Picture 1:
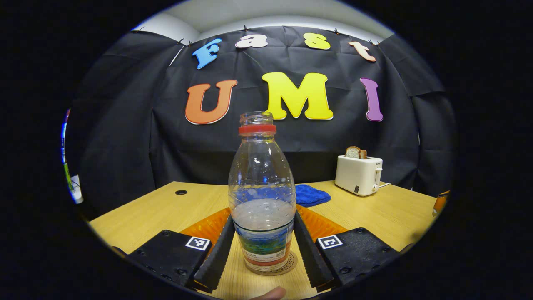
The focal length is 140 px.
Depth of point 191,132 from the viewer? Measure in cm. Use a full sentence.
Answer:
Point 191,132 sits 54.9 centimeters from the camera.
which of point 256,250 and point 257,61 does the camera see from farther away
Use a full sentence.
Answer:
Between point 256,250 and point 257,61, the greater distance from the camera belongs to point 257,61.
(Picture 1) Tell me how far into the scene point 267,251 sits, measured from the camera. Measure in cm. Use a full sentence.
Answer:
The camera is separated from point 267,251 by 8.7 centimeters.
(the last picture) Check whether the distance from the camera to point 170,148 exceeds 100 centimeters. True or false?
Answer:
false
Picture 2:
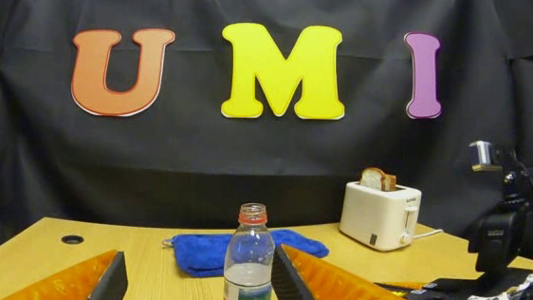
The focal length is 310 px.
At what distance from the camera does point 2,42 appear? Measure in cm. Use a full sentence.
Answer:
From the look of it, point 2,42 is 56.5 centimeters from the camera.
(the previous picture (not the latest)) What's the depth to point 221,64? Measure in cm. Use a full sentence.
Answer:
Point 221,64 sits 56.7 centimeters from the camera.
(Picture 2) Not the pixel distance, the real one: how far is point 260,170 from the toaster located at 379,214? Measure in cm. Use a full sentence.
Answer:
Between point 260,170 and the toaster located at 379,214, the distance is 30.2 centimeters.
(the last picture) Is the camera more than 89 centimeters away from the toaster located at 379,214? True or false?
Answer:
false
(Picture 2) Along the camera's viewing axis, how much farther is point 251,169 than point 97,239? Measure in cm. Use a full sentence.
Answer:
Relative to the camera, point 251,169 is deeper than point 97,239 by 16.8 centimeters.
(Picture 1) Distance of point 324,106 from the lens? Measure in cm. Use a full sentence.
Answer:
The depth at point 324,106 is 52.2 centimeters.
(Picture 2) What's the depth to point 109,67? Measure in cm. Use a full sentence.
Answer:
The distance between the lens and point 109,67 is 67.0 centimeters.
